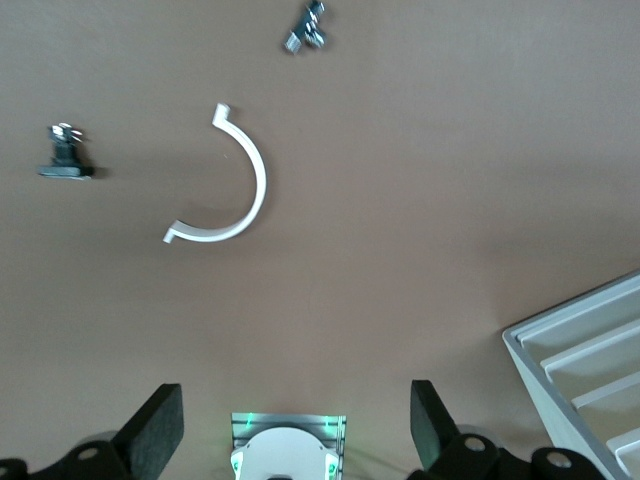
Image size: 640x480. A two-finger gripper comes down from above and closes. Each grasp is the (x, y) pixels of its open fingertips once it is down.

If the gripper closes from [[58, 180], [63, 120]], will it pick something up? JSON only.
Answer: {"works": true}

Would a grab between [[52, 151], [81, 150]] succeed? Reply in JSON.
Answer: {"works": true}

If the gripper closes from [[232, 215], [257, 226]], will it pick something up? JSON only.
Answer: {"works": true}

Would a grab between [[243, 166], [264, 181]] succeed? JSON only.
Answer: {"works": false, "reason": "finger_hits_object"}

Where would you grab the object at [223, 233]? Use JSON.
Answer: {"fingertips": [[243, 201], [264, 215]]}

